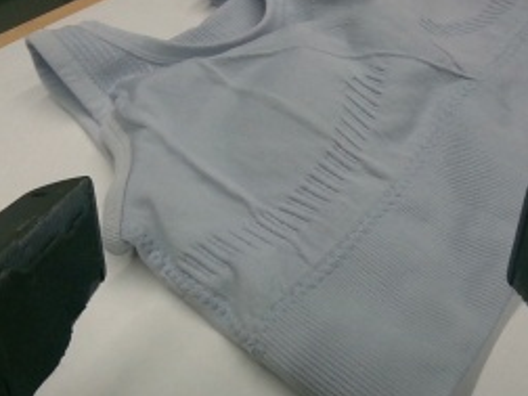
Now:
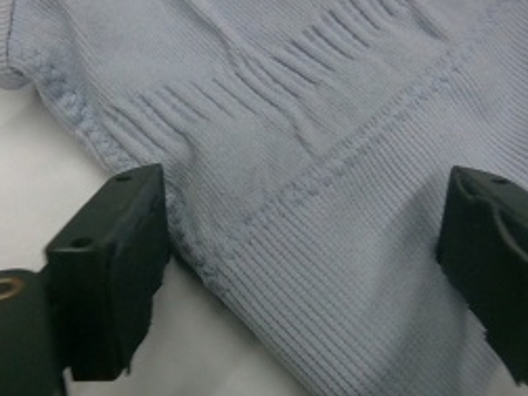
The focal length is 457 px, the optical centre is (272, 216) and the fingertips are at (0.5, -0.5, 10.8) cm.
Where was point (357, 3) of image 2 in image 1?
[326, 167]
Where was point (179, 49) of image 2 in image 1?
[220, 213]
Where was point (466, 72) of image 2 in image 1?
[406, 195]
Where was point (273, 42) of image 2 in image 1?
[278, 200]
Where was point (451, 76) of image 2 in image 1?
[396, 200]
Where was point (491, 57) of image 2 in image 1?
[424, 183]
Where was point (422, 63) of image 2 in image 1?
[375, 196]
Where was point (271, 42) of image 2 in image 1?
[276, 200]
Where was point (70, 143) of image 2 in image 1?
[157, 283]
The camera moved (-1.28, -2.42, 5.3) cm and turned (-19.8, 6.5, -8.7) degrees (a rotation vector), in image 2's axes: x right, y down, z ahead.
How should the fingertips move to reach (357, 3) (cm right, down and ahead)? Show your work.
In image 1: (326, 167)
Lens distortion: small
Corrected for the turn = (326, 167) rotated by (19.8, -6.5, 8.7) degrees = (297, 2)
Disparity in x = 297 - 357 = -60 px
Pixels from centre = 297 - 272 = 25 px
Depth = (focal length * move right - pixels from centre * move ahead) / disparity = (457 * (-1.28) - 25 * 5.3) / (-60) = (-584.96 - 132.5) / (-60) = -717.46 / (-60) = 12.0 cm
Right of the camera = (x - centre x) * depth / focal length = (357 - 272) * 12.0 / 457 = 2.2 cm
Down from the camera = (y - centre y) * depth / focal length = (3 - 216) * 12.0 / 457 = -5.6 cm
From the fingertips = (right, down, depth) - fingertips = (2.2, -5.6, 12.0) - (0.5, -0.5, 10.8) = (1.7, -5.1, 1.2) cm
Between the fingers? no
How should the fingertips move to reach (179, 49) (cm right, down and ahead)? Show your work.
In image 1: (220, 213)
Lens distortion: small, but the parallax is too slight for a reliable depth
Depth ≈ 10.6 cm
Right of the camera = (x - centre x) * depth / focal length = (179 - 272) * 10.6 / 457 = -2.2 cm
Down from the camera = (y - centre y) * depth / focal length = (49 - 216) * 10.6 / 457 = -3.9 cm
From the fingertips = (right, down, depth) - fingertips = (-2.2, -3.9, 10.6) - (0.5, -0.5, 10.8) = (-2.7, -3.4, -0.2) cm
Between the fingers? no
